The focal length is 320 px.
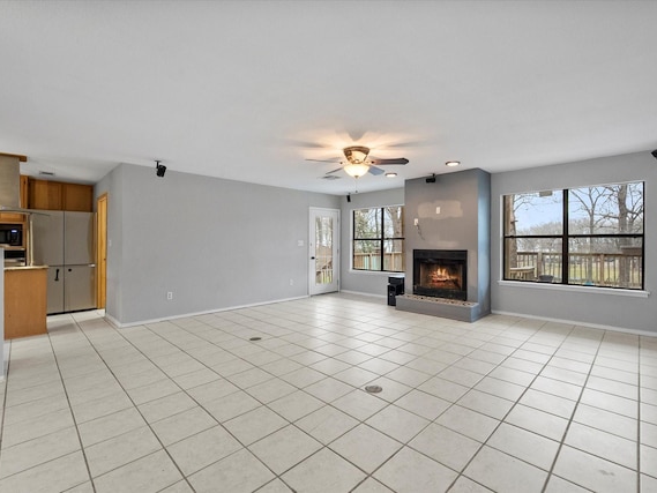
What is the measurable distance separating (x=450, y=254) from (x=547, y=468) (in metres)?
4.14

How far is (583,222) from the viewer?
15.7 feet

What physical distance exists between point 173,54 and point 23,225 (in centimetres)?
572

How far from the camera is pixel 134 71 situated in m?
2.37

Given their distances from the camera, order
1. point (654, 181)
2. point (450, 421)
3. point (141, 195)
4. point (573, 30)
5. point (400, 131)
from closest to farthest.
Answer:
point (573, 30), point (450, 421), point (400, 131), point (654, 181), point (141, 195)

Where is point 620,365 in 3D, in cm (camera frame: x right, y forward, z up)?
(302, 321, -123)

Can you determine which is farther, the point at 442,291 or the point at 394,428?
the point at 442,291

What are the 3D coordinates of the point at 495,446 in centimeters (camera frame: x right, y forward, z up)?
(107, 201, -127)

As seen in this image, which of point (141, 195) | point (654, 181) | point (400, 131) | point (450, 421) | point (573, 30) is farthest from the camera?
point (141, 195)

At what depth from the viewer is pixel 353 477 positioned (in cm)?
179

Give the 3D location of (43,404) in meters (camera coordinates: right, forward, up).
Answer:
(-2.29, 2.73, -1.28)

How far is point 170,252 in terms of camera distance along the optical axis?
5547 mm

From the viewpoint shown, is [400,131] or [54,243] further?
[54,243]

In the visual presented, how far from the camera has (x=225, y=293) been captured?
6220 mm

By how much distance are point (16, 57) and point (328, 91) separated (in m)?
2.07

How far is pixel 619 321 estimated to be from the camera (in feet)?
14.3

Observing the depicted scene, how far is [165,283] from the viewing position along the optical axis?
5.49 metres

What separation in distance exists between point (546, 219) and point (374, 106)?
4036 millimetres

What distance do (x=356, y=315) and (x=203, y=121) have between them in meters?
3.82

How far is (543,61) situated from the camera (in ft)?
6.99

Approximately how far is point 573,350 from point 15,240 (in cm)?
850

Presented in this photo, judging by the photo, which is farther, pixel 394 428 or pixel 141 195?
pixel 141 195

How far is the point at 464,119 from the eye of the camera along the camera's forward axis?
3146 mm
